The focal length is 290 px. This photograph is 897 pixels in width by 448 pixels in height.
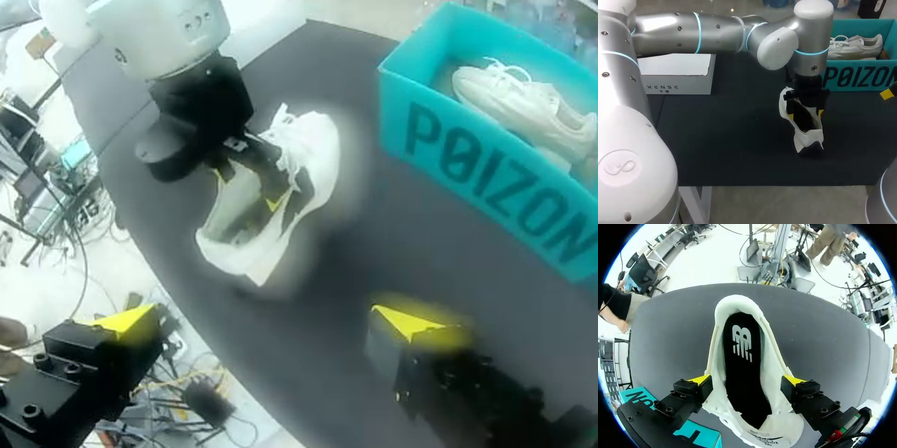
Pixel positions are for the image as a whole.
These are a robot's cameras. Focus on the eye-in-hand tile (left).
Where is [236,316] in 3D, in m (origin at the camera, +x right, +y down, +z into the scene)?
(-0.086, 0.133, 0.395)

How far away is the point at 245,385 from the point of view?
0.352 m

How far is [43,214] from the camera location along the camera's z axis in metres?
1.468

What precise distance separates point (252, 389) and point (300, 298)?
0.145 m

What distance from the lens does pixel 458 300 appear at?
337 millimetres

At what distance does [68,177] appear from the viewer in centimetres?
168.4

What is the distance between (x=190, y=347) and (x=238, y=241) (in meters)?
0.876

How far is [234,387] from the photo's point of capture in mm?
947

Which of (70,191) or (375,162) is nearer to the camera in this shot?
(375,162)

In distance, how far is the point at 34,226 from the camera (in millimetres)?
1442

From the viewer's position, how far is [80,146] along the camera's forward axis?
178.5 centimetres

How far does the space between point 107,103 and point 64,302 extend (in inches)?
56.32

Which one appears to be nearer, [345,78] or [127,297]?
[345,78]

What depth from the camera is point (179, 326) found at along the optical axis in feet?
3.501

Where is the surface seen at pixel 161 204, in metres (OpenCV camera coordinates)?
(-0.258, -0.035, 0.509)

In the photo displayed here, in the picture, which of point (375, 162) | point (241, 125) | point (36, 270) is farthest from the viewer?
point (36, 270)

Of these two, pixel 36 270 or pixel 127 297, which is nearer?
pixel 127 297

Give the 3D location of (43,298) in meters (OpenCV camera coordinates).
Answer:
(-1.793, 0.585, 1.450)

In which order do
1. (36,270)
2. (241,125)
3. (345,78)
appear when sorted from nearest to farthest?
1. (241,125)
2. (345,78)
3. (36,270)

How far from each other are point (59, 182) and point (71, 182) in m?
0.116

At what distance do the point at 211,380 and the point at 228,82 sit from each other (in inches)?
41.80

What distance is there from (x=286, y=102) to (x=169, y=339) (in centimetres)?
100.9

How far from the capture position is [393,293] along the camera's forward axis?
0.362m
